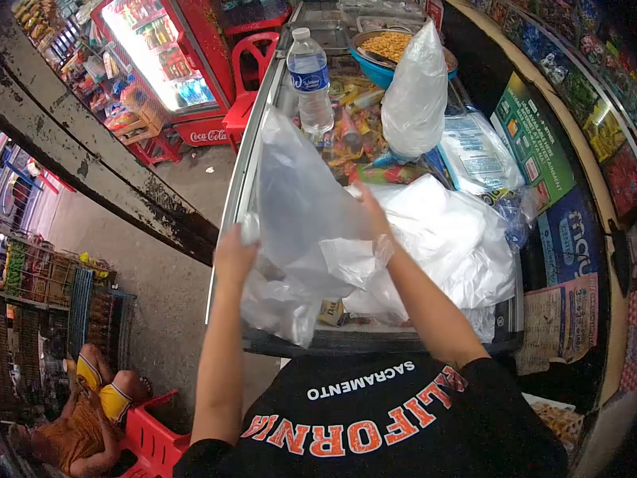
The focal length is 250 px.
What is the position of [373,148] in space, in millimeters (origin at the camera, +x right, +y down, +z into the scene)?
(163, -267, 676)

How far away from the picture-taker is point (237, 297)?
0.334 m

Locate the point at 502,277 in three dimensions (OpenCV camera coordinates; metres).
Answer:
(0.349, 0.070, 0.362)

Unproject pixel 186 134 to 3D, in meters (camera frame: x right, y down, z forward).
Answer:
(-1.021, -0.830, 1.594)

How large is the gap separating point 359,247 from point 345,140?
0.493 metres

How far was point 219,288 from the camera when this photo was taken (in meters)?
0.330

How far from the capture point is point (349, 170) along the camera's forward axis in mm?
669

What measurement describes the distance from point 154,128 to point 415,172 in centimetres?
162.2

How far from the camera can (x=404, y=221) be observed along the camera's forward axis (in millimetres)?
461

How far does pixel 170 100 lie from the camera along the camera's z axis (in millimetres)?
1286

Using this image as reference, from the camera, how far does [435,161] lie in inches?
19.42

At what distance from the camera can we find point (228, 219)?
0.494 meters

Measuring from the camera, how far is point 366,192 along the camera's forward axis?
392mm

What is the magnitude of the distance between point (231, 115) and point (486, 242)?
150.1 centimetres

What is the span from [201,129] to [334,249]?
1769mm

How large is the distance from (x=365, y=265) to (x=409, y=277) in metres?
0.076

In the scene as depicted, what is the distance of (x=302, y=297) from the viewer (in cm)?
38.5
